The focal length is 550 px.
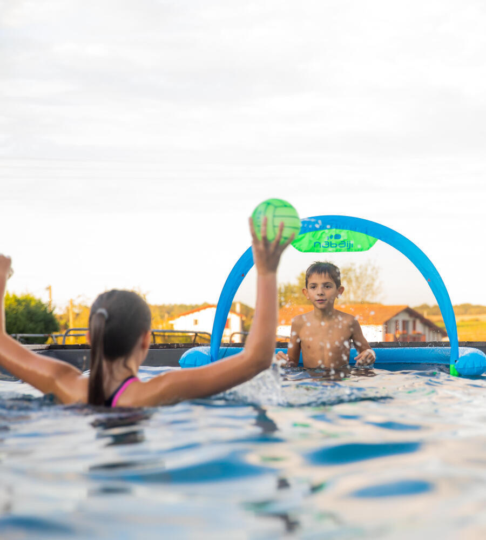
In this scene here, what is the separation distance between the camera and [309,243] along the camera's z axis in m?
6.52

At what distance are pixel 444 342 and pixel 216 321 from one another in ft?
9.55

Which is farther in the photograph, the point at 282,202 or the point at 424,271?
the point at 424,271

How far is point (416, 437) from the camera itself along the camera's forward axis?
2604mm

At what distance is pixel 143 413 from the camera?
284cm

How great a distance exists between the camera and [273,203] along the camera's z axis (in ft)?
10.9

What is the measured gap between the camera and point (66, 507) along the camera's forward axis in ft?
5.63

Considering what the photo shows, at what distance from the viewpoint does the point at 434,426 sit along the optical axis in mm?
2854

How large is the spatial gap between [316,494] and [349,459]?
44 cm

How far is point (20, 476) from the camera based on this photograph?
6.64 feet

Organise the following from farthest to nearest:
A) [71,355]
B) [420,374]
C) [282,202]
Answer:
[71,355]
[420,374]
[282,202]

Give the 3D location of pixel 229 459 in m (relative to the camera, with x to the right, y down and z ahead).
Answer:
(-0.05, 0.75, 2.21)

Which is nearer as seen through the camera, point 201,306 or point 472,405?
point 472,405

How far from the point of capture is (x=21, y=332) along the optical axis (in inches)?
920

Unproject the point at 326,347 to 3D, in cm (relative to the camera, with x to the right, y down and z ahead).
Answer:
(90, 84, 600)

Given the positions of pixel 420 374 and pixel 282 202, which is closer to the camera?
pixel 282 202

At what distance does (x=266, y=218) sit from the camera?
2490mm

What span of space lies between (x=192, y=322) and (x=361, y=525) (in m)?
41.5

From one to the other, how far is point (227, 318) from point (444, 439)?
14.4ft

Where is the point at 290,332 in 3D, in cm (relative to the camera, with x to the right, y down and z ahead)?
(56, 75, 660)

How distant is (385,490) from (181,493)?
68 centimetres

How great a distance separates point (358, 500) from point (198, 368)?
1.20 m

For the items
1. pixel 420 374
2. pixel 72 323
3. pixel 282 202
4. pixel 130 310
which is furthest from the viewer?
pixel 72 323
